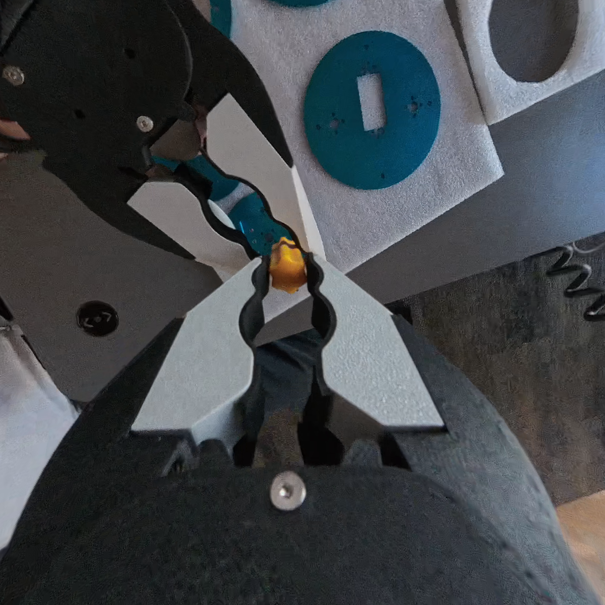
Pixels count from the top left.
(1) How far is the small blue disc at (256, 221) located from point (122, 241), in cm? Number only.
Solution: 11.7
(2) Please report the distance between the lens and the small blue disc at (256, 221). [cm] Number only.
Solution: 25.6
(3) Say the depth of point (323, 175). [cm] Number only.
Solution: 25.7
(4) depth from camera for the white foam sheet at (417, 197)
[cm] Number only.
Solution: 27.7
